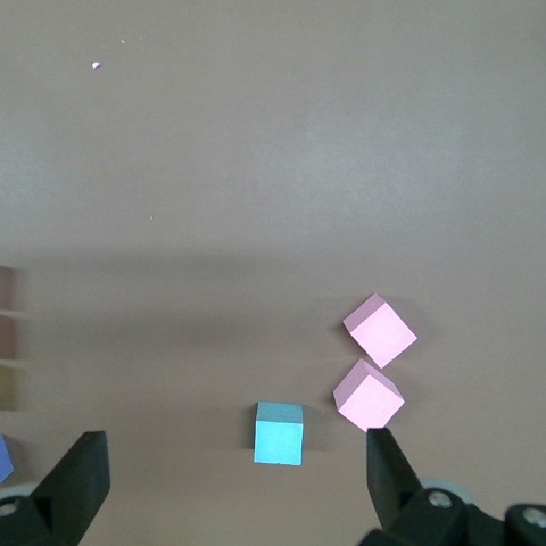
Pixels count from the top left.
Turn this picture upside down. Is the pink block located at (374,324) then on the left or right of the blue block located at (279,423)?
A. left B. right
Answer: A
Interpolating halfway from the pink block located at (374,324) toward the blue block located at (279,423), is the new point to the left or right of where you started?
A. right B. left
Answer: B
